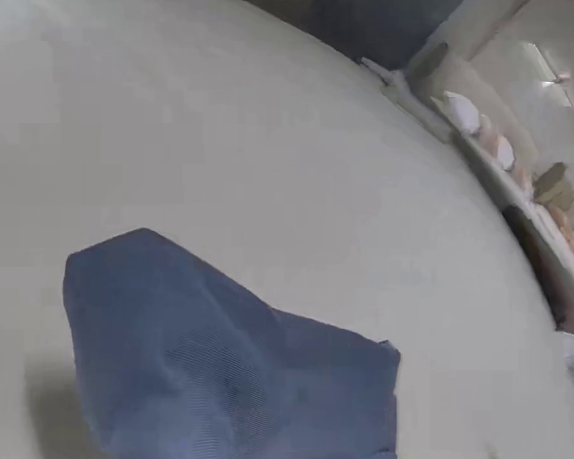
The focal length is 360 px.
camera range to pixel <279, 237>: 30.7 centimeters
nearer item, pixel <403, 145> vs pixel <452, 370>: Pixel <452, 370>
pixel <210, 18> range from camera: 68.7 centimeters
